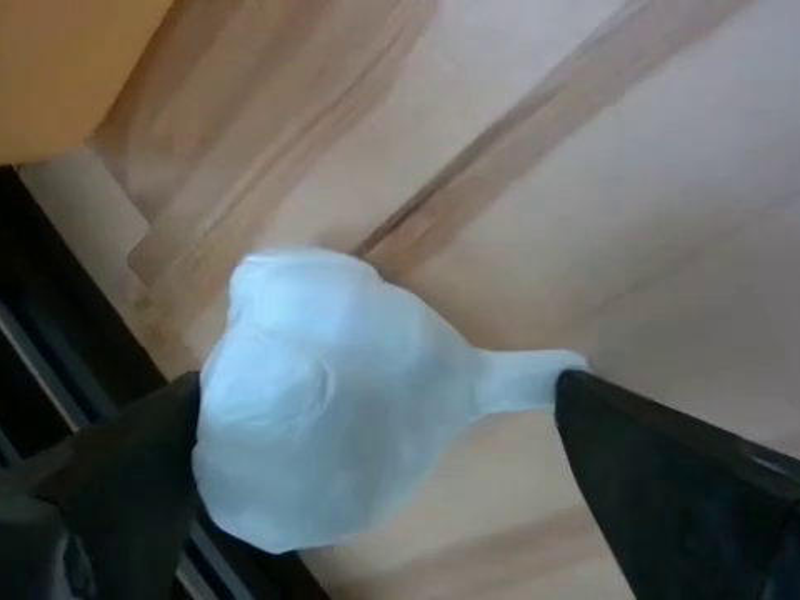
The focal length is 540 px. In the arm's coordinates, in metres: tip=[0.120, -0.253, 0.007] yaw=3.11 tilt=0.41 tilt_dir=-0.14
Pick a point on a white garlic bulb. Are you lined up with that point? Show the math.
White garlic bulb: at (317, 392)
Going straight down, the gripper lands at: (386, 400)
Error right in the picture ≈ -0.007 m
Error up in the picture ≈ 0.009 m
Picture right, in the arm's axes = (cos(yaw), sin(yaw)) = (cos(3.11), sin(3.11)) = (-1.000, 0.032)
Picture up, in the arm's axes = (-sin(yaw), cos(yaw)) = (-0.032, -1.000)
Move = error right × picture right + error up × picture up = -0.007 × (-1.000, 0.032) + 0.009 × (-0.032, -1.000) = (0.007, -0.009) m
New position = tip + move = (0.120, -0.253) + (0.007, -0.009) = (0.127, -0.262) m
Distance to move = √(0.007² + (-0.009)²) = 0.011 m
Lined up (within 0.02 m)? 0.011 < 0.02, so yes
